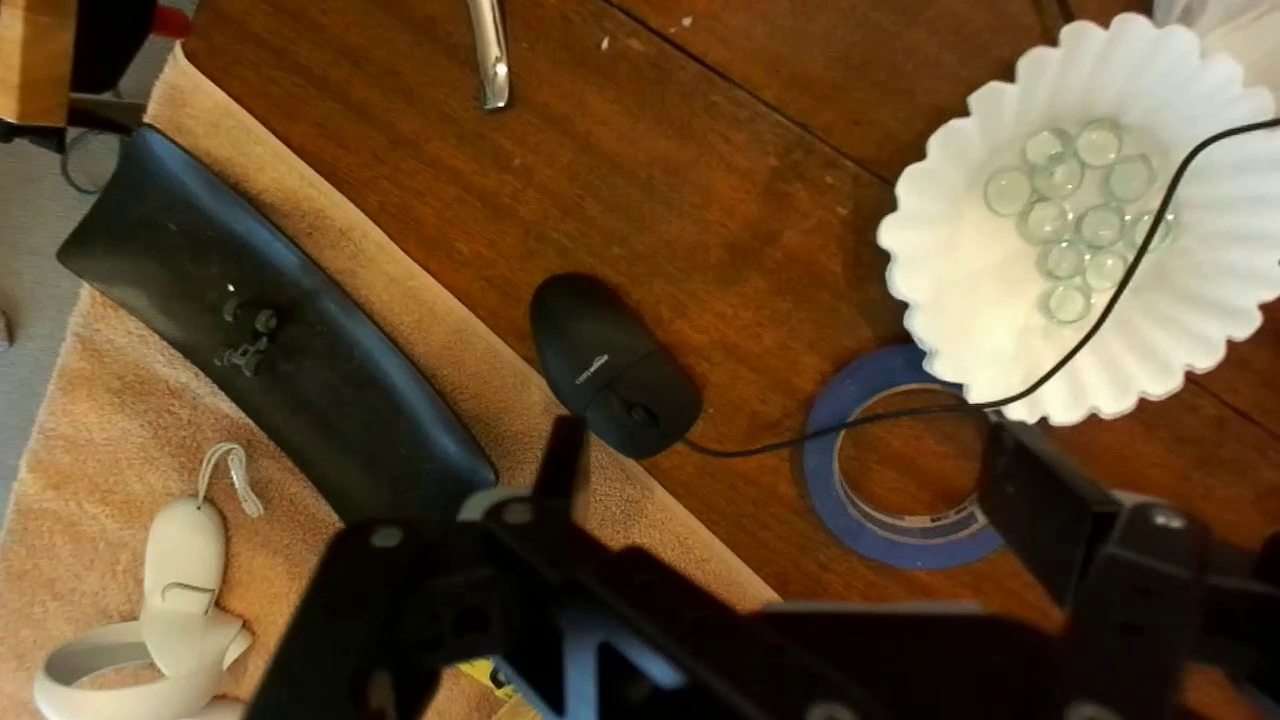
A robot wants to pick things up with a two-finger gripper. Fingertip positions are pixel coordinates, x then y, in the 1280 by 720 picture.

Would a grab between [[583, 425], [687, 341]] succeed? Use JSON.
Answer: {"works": true}

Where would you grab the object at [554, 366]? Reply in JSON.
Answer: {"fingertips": [[558, 409], [662, 312]]}

